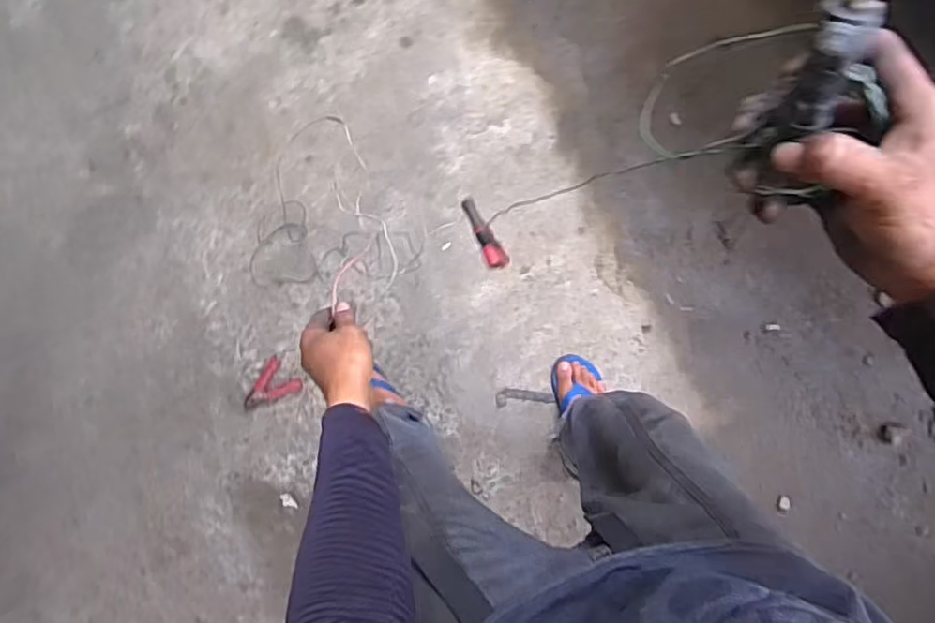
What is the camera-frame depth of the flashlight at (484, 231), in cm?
94.7
